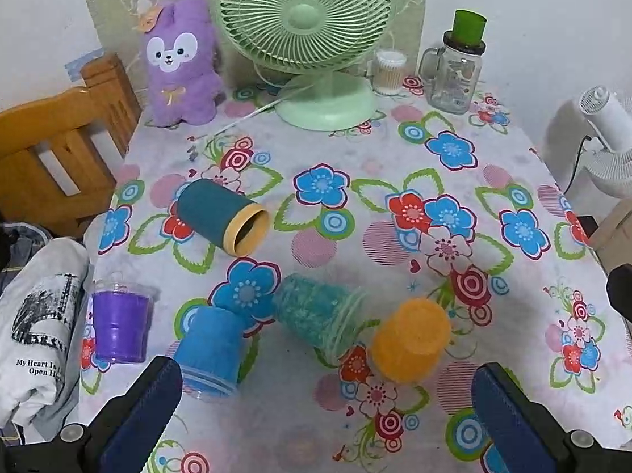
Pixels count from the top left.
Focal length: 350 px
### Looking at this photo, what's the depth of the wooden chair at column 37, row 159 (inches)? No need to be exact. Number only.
23

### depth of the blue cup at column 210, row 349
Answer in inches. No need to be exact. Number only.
12

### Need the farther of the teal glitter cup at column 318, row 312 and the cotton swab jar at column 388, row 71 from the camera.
cotton swab jar

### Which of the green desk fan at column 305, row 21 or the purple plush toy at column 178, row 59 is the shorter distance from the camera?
green desk fan

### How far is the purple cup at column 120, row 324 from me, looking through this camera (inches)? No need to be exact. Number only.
12

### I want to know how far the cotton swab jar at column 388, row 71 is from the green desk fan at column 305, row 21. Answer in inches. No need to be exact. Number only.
10

